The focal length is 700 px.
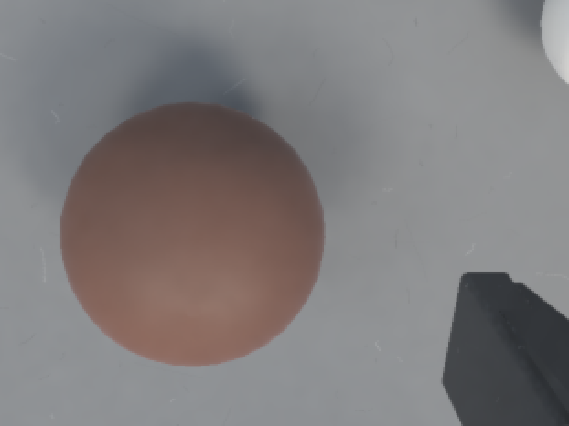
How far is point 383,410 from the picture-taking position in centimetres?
26.0

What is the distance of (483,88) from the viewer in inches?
8.10

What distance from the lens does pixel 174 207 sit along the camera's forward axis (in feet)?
0.477

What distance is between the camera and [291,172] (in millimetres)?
162

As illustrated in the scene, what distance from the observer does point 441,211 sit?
0.223 metres

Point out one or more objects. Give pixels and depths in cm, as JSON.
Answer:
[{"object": "ball", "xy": [193, 234], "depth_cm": 14.5}]

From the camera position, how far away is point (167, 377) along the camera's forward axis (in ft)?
0.794

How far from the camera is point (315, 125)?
0.671 ft

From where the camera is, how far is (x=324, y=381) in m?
0.251
